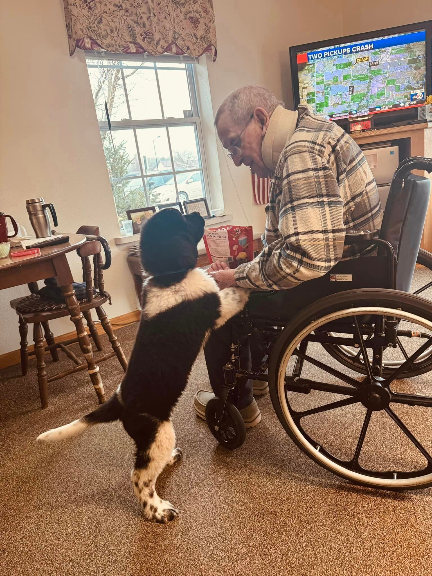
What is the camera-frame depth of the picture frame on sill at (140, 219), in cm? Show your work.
Edges: (127, 217), (156, 211)
Real size across the view ~ 23.4 cm
Apparent size = sqrt((156 - 127)**2 + (217 - 211)**2) = 30 px
Focal length ~ 360 px
Depth = focal length * real size / apparent size = 360 * 23.4 / 30 = 280.8 cm
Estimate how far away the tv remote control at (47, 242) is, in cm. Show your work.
Edges: (24, 246), (69, 238)
Real size across the view ~ 22.0 cm
Apparent size = sqrt((69 - 24)**2 + (246 - 238)**2) = 46 px
Depth = focal length * real size / apparent size = 360 * 22.0 / 46 = 172.2 cm
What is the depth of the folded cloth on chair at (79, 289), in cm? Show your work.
Edges: (40, 289), (96, 296)
Real size across the view ~ 31.1 cm
Apparent size = sqrt((96 - 40)**2 + (296 - 289)**2) = 56 px
Depth = focal length * real size / apparent size = 360 * 31.1 / 56 = 199.9 cm
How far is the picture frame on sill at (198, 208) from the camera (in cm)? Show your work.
Edges: (183, 208), (208, 208)
Real size across the view ~ 22.1 cm
Apparent size = 208 - 183 = 25 px
Depth = focal length * real size / apparent size = 360 * 22.1 / 25 = 318.2 cm
